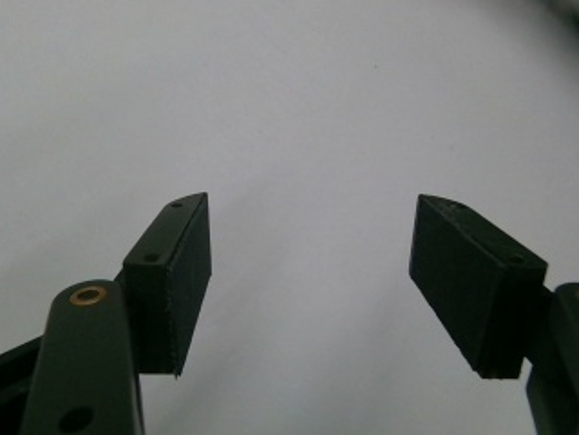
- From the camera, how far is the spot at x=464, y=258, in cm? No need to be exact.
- 9 centimetres
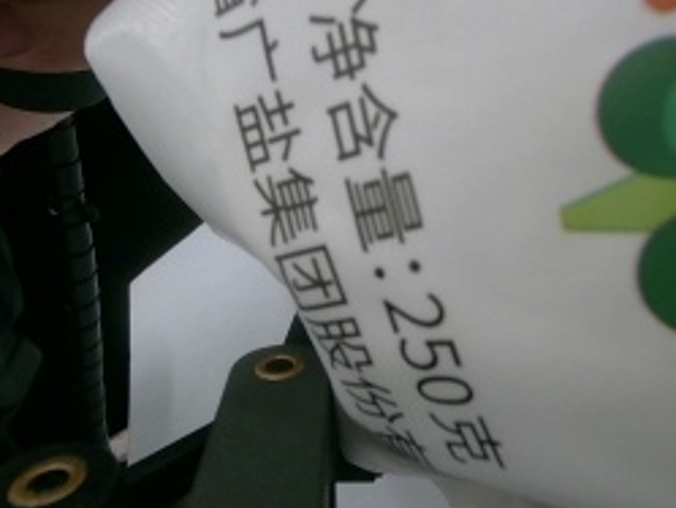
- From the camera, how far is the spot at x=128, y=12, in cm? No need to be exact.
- 7 centimetres
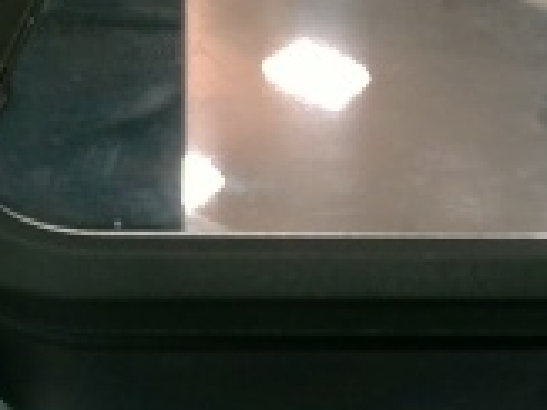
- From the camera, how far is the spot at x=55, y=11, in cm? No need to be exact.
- 8 centimetres
